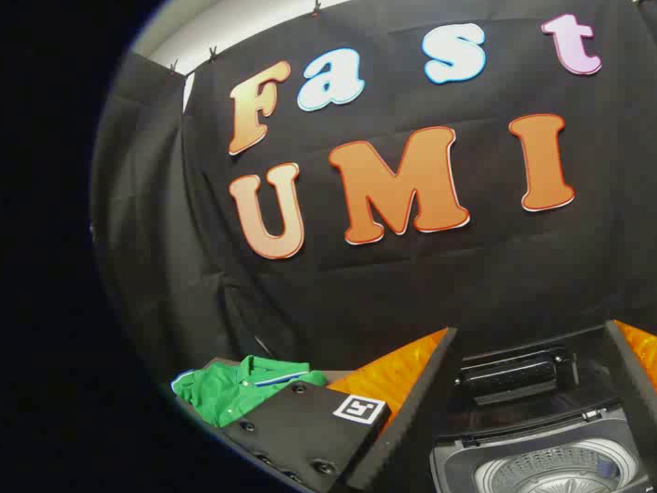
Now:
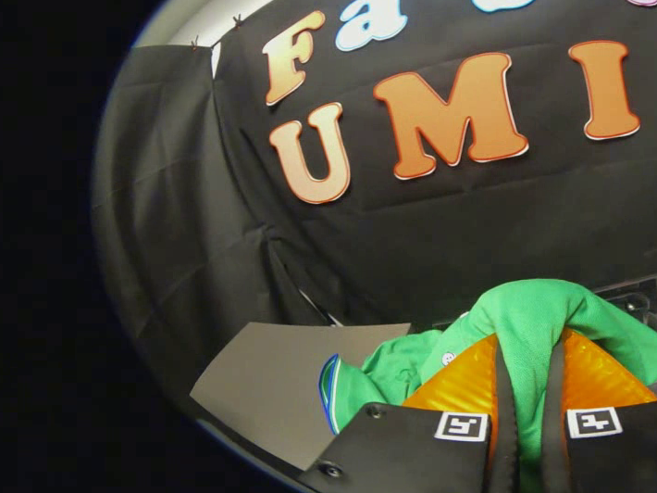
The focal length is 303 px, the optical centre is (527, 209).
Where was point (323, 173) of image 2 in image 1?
[278, 230]
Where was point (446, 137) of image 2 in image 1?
[393, 207]
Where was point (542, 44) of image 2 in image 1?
[485, 118]
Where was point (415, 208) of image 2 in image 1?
[365, 270]
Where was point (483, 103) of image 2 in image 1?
[428, 176]
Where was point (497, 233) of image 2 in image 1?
[441, 298]
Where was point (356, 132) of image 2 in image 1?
[311, 196]
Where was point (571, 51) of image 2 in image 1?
[511, 126]
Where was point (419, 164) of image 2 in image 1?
[368, 231]
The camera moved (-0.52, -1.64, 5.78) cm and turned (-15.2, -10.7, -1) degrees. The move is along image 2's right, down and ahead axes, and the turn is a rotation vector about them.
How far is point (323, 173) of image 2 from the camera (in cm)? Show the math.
Match in image 1: (278, 230)
Lens distortion: too large to triangulate
Estimated depth ≈ 79.1 cm
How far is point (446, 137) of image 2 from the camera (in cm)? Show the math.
Match in image 1: (393, 207)
Lens distortion: too large to triangulate
Estimated depth ≈ 77.2 cm
